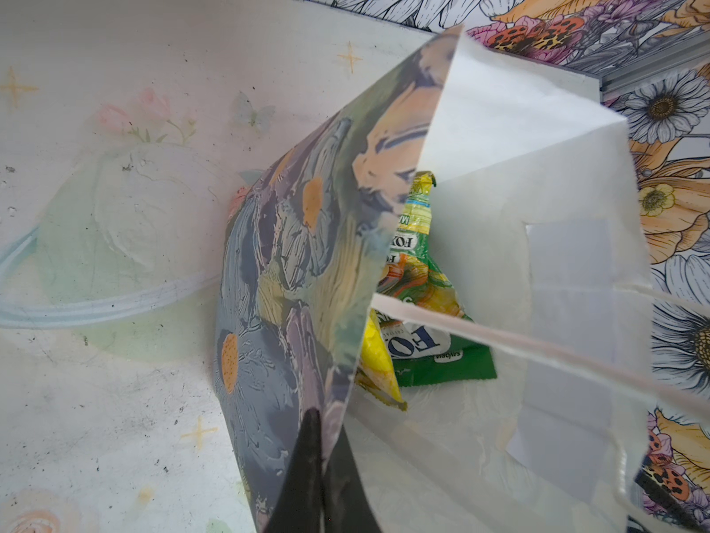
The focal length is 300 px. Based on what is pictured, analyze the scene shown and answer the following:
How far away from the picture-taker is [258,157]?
30.3 cm

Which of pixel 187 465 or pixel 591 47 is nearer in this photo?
pixel 187 465

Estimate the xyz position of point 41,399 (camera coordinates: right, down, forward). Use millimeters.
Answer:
(-258, 103, 223)

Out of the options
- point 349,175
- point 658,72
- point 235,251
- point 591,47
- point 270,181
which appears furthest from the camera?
point 658,72

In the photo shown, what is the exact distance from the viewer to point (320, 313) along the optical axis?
0.096 m

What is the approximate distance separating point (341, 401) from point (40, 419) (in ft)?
0.998

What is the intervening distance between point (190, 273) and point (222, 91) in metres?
0.173

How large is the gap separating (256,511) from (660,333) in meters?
0.895

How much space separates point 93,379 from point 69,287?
0.077 m

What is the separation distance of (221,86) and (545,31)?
0.505 meters

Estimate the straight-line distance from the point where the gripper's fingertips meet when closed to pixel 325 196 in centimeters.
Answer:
7.3

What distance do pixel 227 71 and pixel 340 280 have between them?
0.300 meters

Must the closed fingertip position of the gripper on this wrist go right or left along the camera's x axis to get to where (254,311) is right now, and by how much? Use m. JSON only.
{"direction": "left", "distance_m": 0.044}

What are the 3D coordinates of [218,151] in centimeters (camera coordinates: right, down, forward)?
(-13.8, -10.8, 28.4)

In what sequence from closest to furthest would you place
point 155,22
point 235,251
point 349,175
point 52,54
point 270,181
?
1. point 349,175
2. point 270,181
3. point 235,251
4. point 52,54
5. point 155,22

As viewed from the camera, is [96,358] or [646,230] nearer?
[96,358]

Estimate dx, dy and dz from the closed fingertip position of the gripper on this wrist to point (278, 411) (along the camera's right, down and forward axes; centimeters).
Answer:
(-2.1, 0.5, 2.0)

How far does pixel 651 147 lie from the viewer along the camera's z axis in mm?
672

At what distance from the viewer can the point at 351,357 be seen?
0.080 metres

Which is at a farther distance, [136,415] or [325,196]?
[136,415]

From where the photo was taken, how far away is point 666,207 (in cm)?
66.4

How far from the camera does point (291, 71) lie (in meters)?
0.319

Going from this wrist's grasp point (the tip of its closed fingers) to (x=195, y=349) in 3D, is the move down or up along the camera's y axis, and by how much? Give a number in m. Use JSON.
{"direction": "down", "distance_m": 0.027}

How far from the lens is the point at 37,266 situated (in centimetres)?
21.9

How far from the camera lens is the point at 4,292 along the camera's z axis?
209mm

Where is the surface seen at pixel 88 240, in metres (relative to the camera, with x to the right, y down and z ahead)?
(-0.230, -0.021, 0.235)

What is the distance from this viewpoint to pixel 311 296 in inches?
4.08
